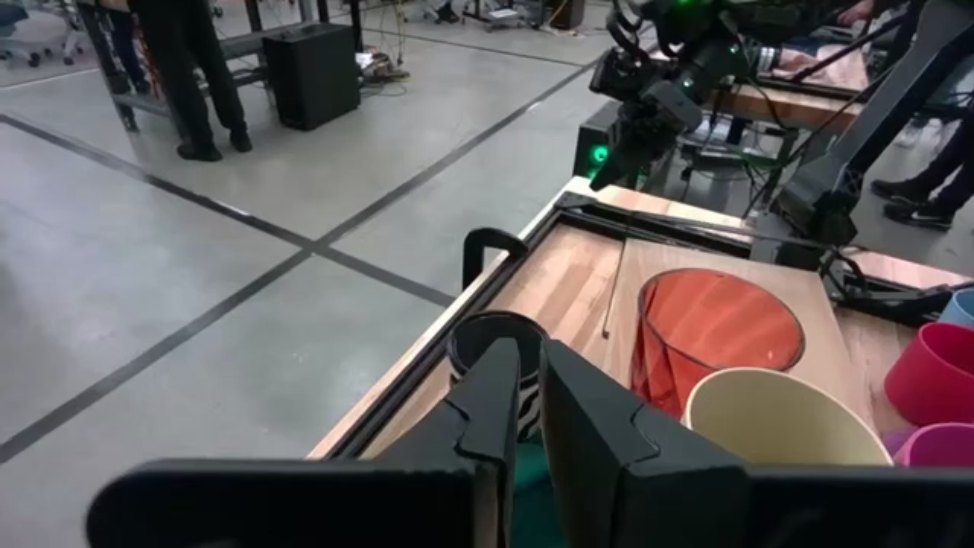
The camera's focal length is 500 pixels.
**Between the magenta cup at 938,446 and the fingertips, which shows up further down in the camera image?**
the magenta cup at 938,446

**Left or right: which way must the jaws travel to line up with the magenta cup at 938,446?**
right

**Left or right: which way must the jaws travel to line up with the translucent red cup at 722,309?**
right

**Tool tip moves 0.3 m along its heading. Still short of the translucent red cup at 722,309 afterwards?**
no

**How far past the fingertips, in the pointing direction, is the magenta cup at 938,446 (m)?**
approximately 0.073 m

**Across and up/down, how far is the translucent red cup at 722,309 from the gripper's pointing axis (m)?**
right 0.137 m; down 0.070 m

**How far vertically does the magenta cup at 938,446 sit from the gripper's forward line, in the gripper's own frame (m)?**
down 0.081 m

